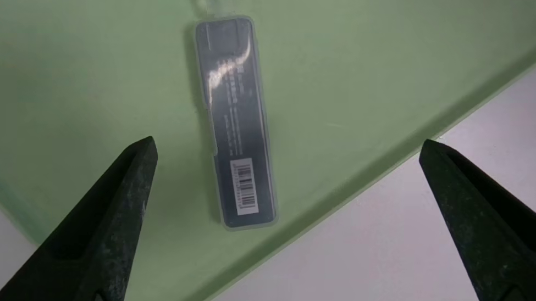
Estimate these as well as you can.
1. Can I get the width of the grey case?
3 centimetres.
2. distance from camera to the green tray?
21 centimetres.
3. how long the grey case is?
12 centimetres.
